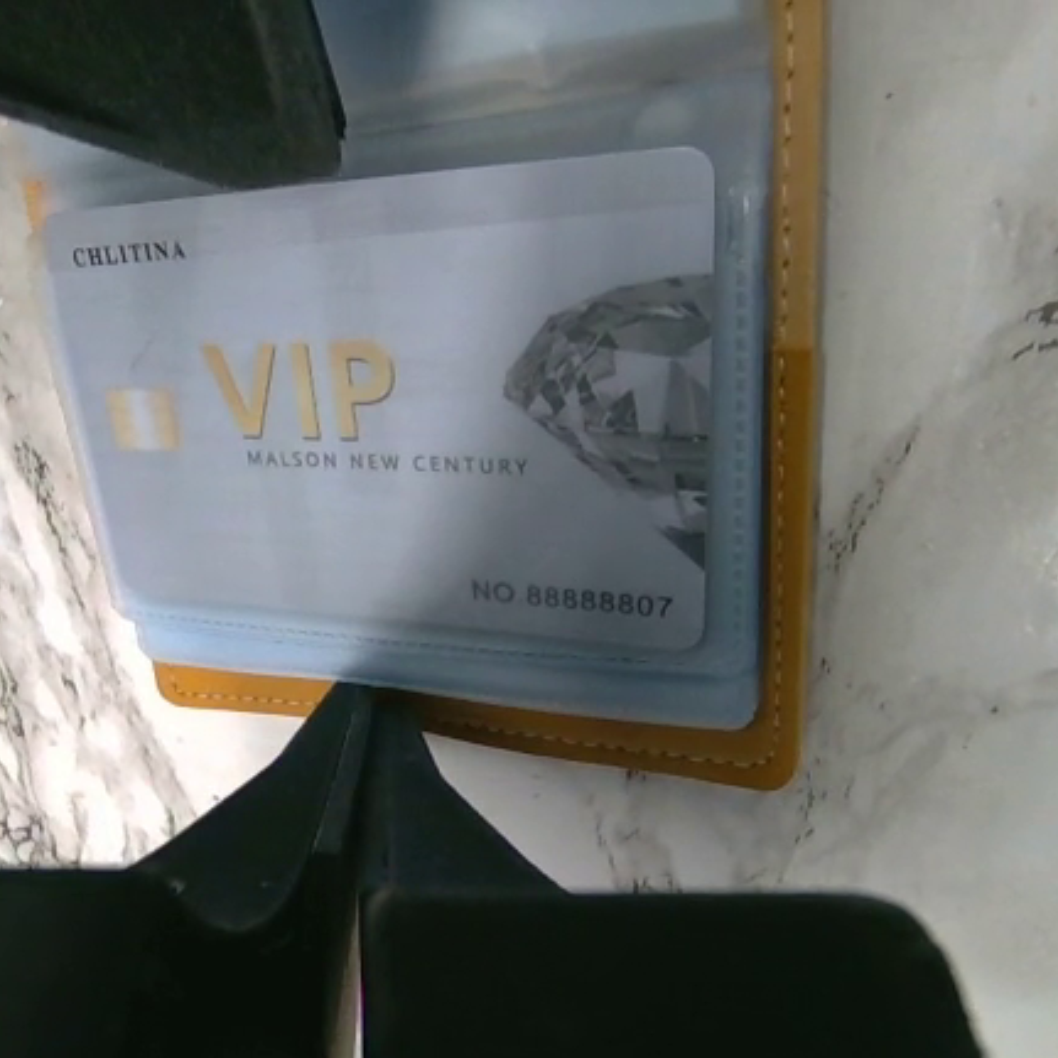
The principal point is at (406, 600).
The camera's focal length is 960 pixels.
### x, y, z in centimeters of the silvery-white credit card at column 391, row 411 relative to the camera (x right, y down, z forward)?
-0.2, -2.4, 12.2

